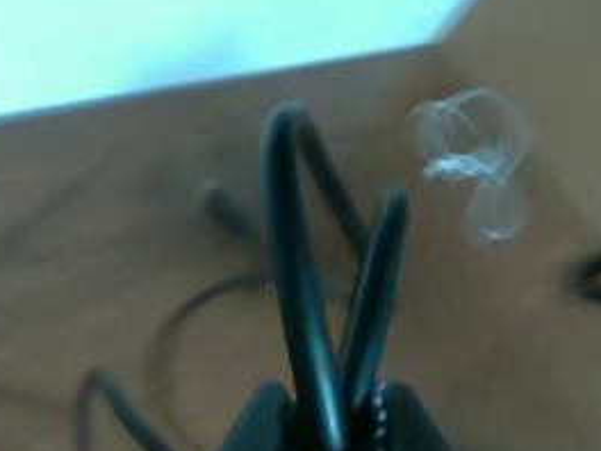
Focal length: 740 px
Q: Depth check: which is nearer the camera, the point at (37, 126) or the pale blurred curl at (470, 174)?
A: I'd say the point at (37, 126).
Q: Depth check: which is nearer the camera, the point at (517, 292) or the point at (454, 23)?
A: I'd say the point at (517, 292).
Q: Depth check: which is nearer the camera, the point at (221, 51) or the point at (151, 190)?
A: I'd say the point at (151, 190).
